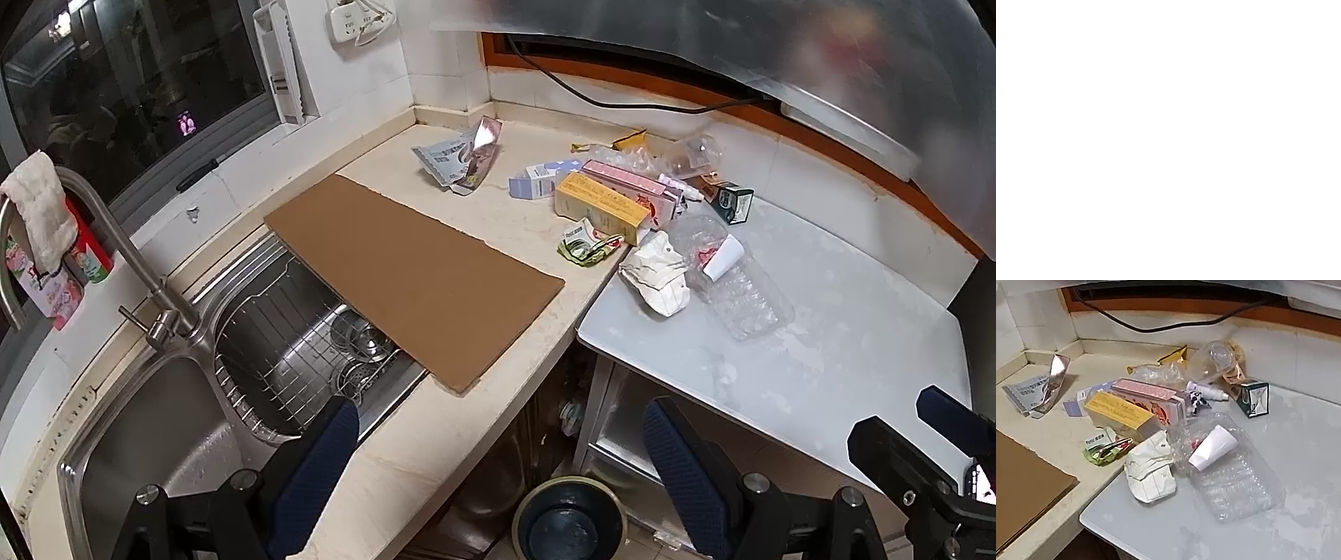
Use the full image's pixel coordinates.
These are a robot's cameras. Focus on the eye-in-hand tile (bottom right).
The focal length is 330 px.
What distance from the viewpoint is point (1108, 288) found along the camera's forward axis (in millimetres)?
675

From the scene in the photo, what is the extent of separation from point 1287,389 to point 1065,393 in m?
0.419

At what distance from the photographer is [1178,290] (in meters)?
0.574

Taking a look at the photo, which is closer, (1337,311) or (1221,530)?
(1221,530)

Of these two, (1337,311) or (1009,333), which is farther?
(1009,333)

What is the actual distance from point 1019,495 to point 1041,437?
0.458ft

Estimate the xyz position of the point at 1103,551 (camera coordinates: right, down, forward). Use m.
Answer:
(-0.097, 0.199, 0.460)

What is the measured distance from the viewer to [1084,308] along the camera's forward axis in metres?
0.710

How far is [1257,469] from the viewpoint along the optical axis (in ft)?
1.289

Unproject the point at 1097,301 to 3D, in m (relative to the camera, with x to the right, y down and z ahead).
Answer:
(-0.144, -0.264, 0.671)

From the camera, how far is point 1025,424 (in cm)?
56.0

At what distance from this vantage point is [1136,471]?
37.2 cm

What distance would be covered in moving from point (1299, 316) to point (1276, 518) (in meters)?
0.300

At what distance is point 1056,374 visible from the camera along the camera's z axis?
0.616m

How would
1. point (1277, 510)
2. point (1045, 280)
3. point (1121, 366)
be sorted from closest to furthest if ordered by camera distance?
point (1277, 510) < point (1045, 280) < point (1121, 366)

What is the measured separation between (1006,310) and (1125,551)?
2.344 ft

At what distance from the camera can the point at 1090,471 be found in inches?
16.81
